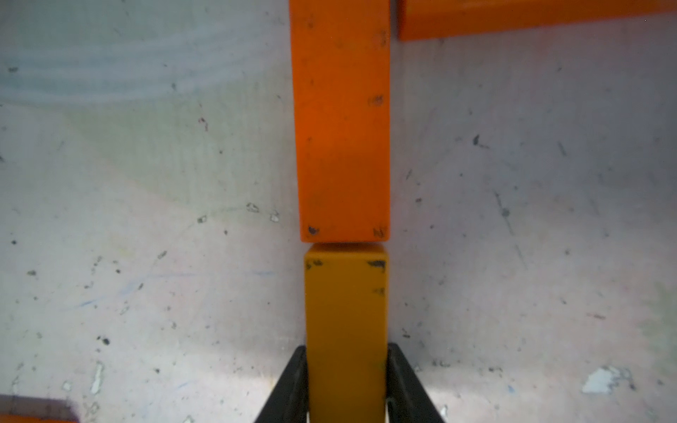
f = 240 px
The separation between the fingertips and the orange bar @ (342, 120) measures 0.082m.
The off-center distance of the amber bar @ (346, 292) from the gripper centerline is 0.001m to the right.
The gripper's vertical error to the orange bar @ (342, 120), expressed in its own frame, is 0.081m up.
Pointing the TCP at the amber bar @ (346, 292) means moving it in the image up.
